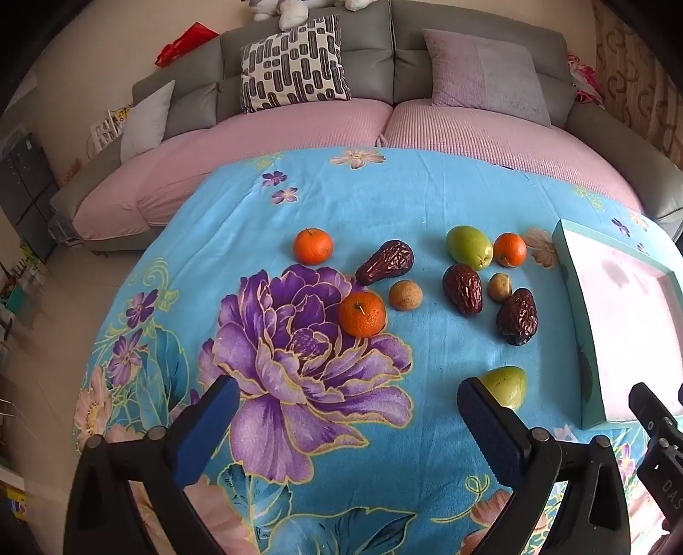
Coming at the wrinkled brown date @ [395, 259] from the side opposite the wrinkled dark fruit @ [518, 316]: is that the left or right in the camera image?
Left.
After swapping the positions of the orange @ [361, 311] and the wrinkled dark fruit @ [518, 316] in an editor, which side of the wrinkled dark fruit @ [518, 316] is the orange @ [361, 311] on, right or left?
Right.
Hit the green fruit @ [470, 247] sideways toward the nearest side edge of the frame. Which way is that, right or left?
Right.
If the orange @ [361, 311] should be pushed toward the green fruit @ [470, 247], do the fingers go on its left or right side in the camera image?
Left.
